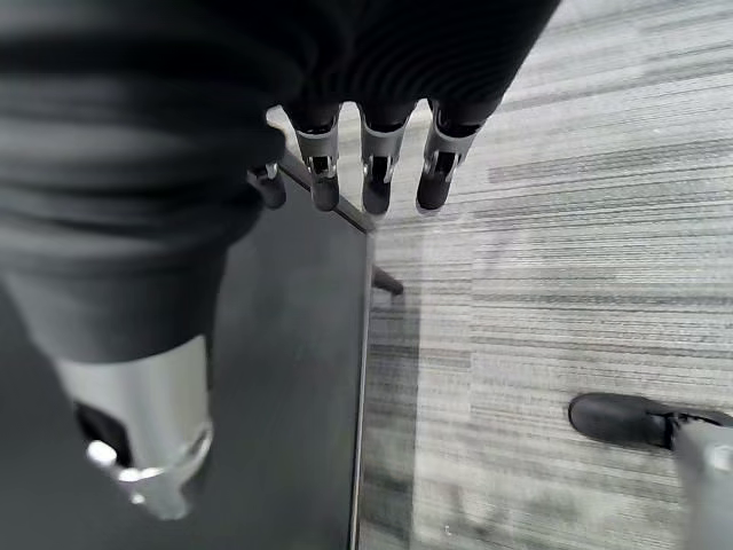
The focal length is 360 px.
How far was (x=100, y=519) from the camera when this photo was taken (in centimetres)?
15.8

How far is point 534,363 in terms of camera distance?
21.93 inches

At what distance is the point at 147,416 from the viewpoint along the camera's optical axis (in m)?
0.068

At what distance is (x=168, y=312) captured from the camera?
65 mm

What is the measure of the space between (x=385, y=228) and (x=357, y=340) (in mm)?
366

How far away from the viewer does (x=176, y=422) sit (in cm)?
7.2

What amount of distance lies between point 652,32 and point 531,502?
0.745 meters

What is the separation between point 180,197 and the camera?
2.25 inches

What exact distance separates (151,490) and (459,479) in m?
0.600

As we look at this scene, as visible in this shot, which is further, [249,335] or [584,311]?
[584,311]

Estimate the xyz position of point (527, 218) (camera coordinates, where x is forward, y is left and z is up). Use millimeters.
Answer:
(597, -293, 122)

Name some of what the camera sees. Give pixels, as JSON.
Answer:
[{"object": "striped floor", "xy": [574, 287]}]

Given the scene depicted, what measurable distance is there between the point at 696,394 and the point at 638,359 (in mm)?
75

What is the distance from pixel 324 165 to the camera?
0.522 ft

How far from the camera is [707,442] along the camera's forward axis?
37.7cm

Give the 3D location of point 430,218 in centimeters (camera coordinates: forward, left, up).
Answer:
(67.0, -15.1, 13.7)

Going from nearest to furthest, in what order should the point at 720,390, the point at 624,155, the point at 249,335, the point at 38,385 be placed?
the point at 38,385 < the point at 249,335 < the point at 720,390 < the point at 624,155

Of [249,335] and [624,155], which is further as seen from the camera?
[624,155]
